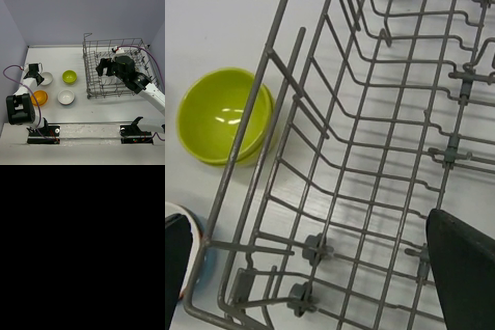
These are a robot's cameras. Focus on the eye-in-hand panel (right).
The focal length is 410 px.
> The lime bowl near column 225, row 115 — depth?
19 inches
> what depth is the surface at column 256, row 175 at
11 inches
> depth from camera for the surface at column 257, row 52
21 inches
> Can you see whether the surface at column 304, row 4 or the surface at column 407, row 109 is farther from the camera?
The surface at column 304, row 4
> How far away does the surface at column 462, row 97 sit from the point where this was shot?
17 inches
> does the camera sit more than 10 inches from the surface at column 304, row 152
Yes
